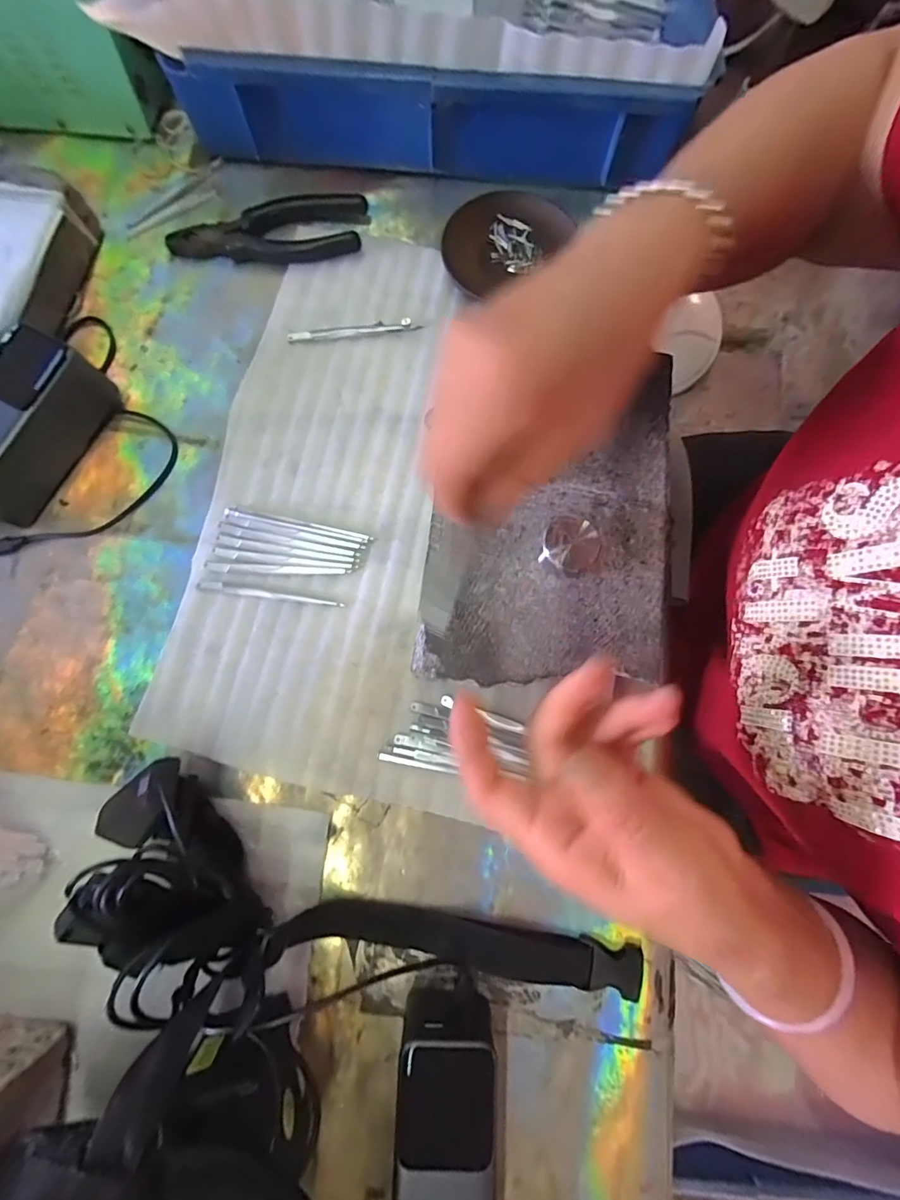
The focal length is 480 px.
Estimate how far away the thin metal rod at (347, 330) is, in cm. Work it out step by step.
Edges: (286, 340), (421, 324)
Real size across the view ~ 11.0 cm
Apparent size = sqrt((421 - 286)**2 + (340 - 324)**2) = 136 px
Distance = focal length * real size / apparent size = 480 * 11.0 / 136 = 38.8 cm
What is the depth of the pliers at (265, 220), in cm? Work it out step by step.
Edges: (166, 245), (368, 221)
Real size across the view ~ 16.9 cm
Apparent size = sqrt((368 - 166)**2 + (245 - 221)**2) = 203 px
Distance = focal length * real size / apparent size = 480 * 16.9 / 203 = 40.0 cm
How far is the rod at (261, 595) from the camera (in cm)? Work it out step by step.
Edges: (197, 584), (343, 607)
Real size across the view ~ 10.8 cm
Apparent size = sqrt((343 - 197)**2 + (607 - 584)**2) = 148 px
Distance = focal length * real size / apparent size = 480 * 10.8 / 148 = 35.0 cm
